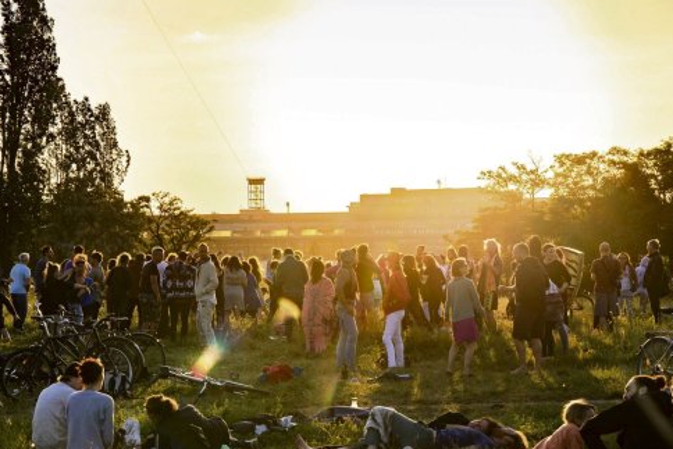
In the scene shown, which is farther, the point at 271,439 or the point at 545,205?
the point at 545,205

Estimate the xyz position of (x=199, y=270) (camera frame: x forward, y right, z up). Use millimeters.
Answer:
(18334, -2710, -909)

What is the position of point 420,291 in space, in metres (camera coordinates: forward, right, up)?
(18.95, 1.72, -1.36)

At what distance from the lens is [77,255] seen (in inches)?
727

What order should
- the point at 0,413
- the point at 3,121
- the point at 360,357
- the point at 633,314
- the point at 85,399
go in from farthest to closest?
the point at 3,121, the point at 633,314, the point at 360,357, the point at 0,413, the point at 85,399

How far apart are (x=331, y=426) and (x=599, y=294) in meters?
9.58

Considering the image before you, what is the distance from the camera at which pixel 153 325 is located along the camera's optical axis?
2042 cm

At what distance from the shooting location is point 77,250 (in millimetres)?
20107

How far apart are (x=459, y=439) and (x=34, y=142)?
1332 inches

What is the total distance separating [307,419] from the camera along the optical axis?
11191 millimetres

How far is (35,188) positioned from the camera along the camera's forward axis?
38.0 m

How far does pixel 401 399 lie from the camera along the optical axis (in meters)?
12.8

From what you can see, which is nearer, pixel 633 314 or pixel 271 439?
pixel 271 439

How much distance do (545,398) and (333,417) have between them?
304 cm

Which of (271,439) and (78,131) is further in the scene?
(78,131)

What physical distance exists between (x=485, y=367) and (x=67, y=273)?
28.5 feet

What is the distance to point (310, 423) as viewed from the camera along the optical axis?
10739mm

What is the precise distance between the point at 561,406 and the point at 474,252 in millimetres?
50137

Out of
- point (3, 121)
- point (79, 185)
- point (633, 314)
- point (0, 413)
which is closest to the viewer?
point (0, 413)

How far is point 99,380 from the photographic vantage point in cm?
943

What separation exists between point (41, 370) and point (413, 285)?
7.68 m

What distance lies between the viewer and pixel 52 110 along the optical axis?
40780mm

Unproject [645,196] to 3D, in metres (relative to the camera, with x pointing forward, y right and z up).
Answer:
(60.16, 19.95, 1.79)
